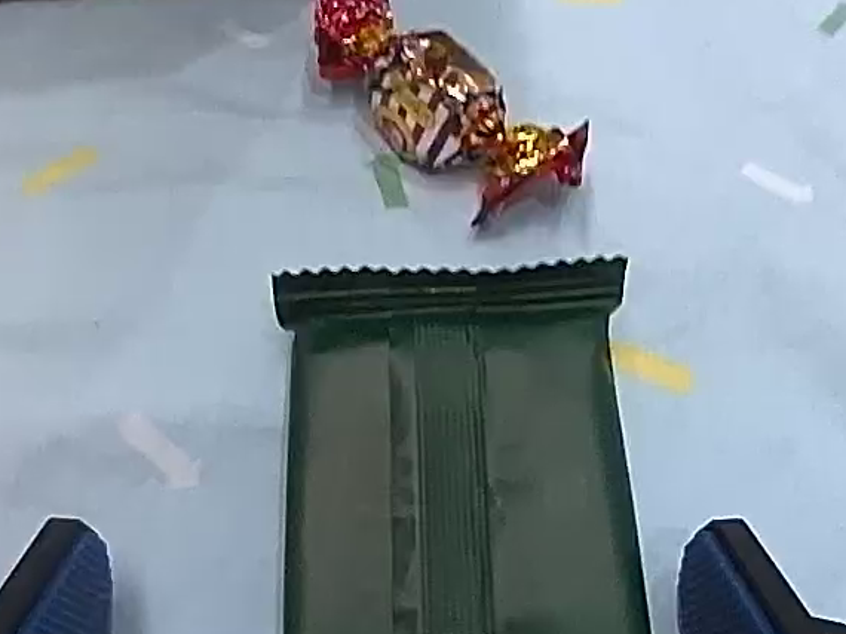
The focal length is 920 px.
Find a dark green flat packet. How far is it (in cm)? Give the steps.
Pixel: (469, 591)
Endpoints: (282, 598), (644, 580)
Size in pixels = sqrt((644 - 282)**2 + (598 - 580)**2) = 362 px
Physical size ~ 4.8 cm
Depth = focal length * physical size / size in pixels = 920 * 4.8 / 362 = 12.2 cm
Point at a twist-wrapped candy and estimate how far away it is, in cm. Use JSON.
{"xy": [441, 109], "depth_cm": 15.7}
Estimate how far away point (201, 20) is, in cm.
19.0
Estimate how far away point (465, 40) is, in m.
0.184
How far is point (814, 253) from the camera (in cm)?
15.3
